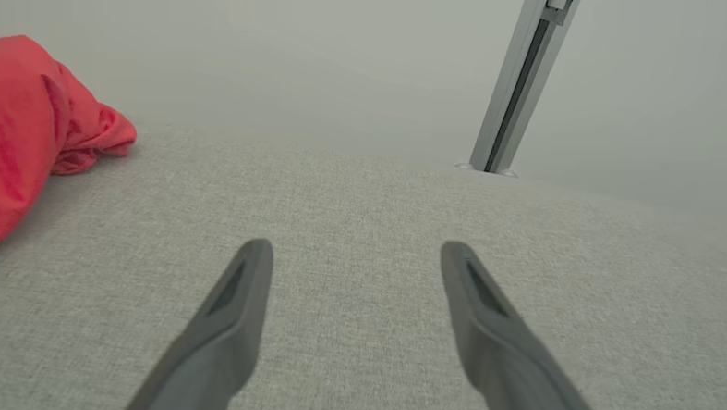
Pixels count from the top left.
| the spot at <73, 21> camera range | 64 centimetres |
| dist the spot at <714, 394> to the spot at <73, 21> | 81 centimetres |
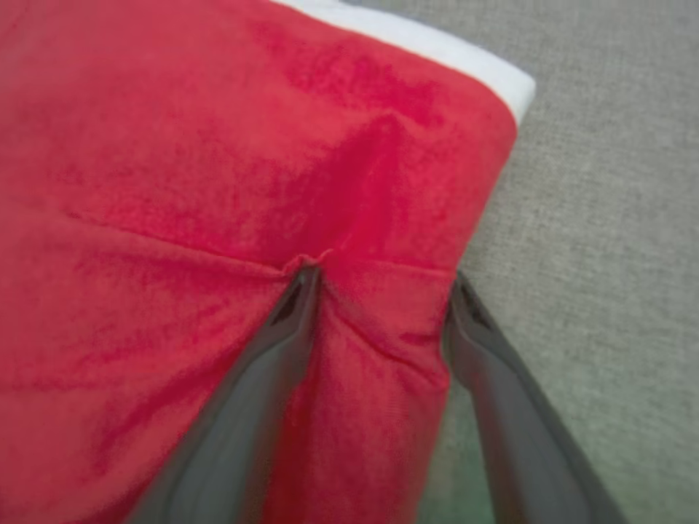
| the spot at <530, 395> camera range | 6 centimetres |
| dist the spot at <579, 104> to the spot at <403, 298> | 8 centimetres |
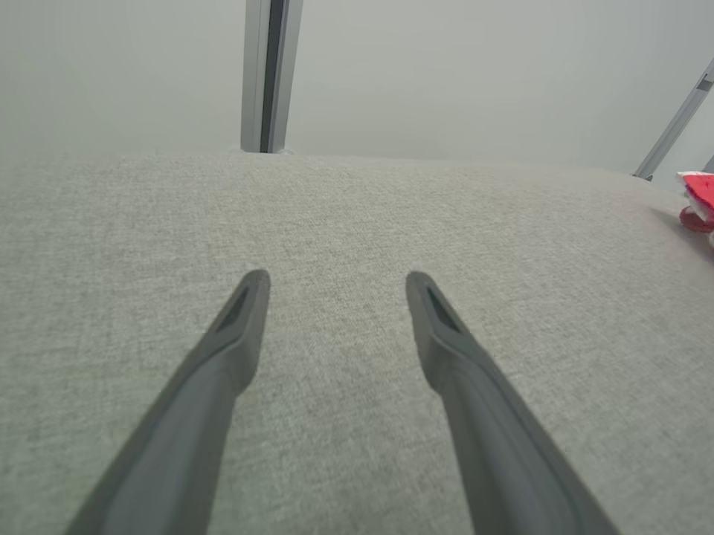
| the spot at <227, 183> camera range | 20 centimetres |
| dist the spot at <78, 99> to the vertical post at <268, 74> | 24 centimetres |
